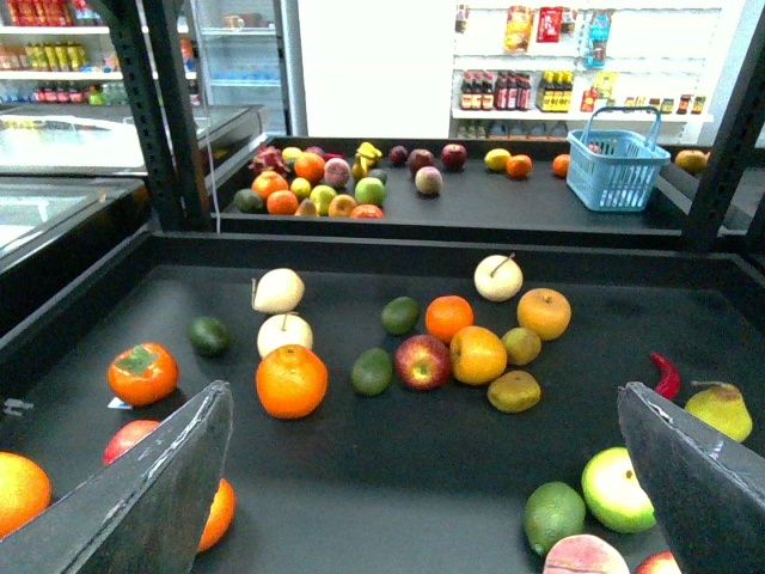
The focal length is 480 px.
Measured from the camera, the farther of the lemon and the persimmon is the lemon.
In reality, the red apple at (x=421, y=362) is 79 millimetres wide.
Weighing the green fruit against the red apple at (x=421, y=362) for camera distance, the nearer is the green fruit.
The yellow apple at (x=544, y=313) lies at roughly 813 millimetres from the camera.
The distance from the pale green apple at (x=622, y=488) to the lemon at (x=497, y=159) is 1708 millimetres.
